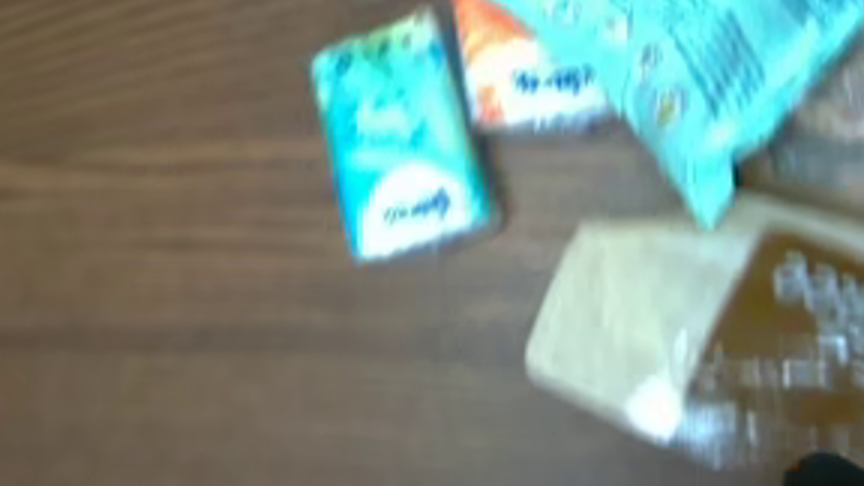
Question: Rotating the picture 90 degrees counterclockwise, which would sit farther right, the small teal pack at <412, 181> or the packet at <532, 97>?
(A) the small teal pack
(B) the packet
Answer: A

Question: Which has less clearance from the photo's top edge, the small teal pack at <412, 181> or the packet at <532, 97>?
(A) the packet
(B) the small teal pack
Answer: A

